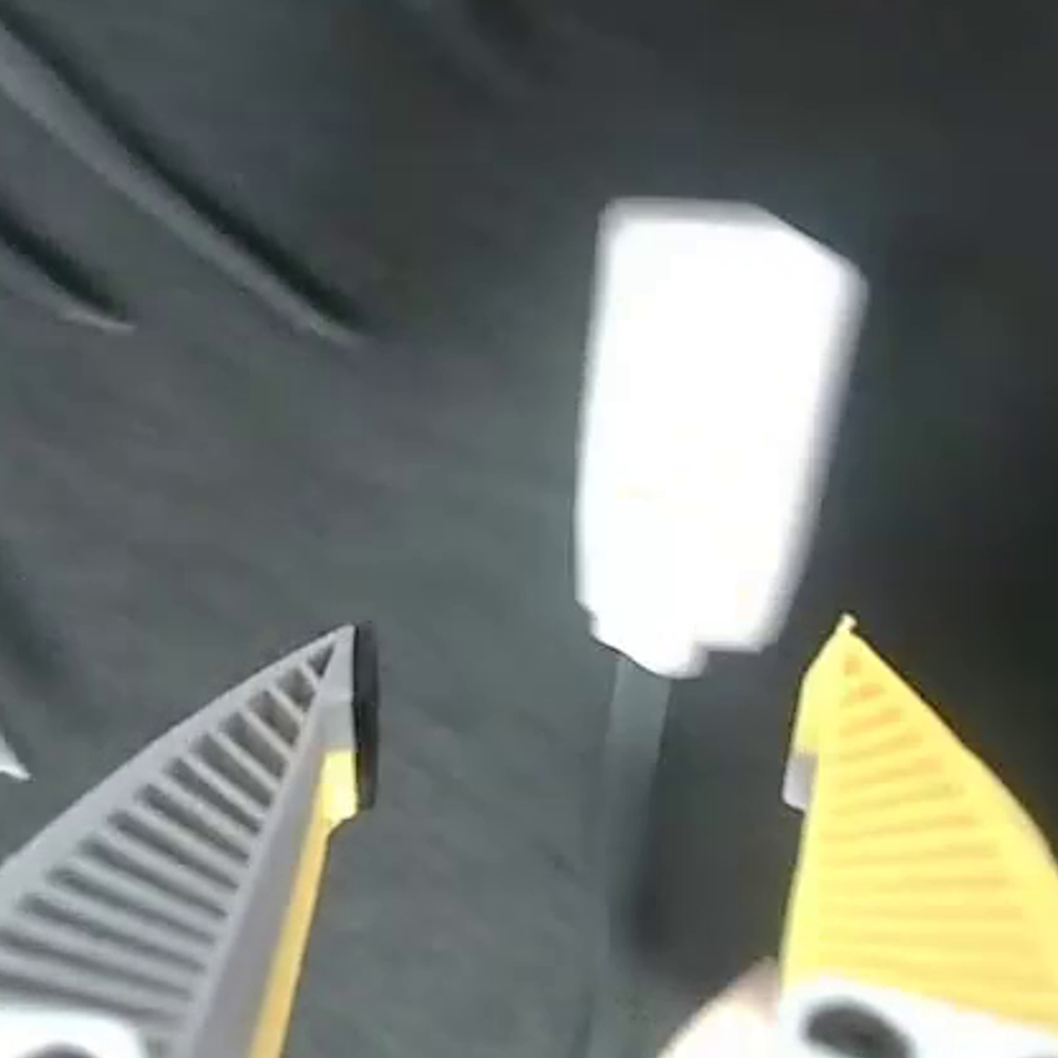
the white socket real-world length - 69 millimetres.
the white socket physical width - 35 millimetres.
